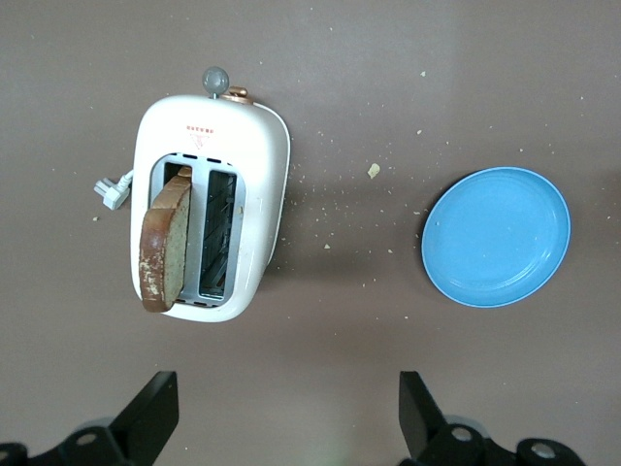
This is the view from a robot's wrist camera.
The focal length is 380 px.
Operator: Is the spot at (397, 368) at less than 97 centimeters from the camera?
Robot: yep
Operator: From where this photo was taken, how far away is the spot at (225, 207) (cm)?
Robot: 41.6 centimeters from the camera.
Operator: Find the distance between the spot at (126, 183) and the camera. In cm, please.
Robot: Approximately 48.6 centimeters.
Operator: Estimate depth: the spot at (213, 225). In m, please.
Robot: Roughly 0.383 meters.
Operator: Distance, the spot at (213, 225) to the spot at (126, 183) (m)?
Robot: I'd say 0.184 meters.
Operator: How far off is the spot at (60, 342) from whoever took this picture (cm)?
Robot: The camera is 58.5 centimeters from the spot at (60, 342).
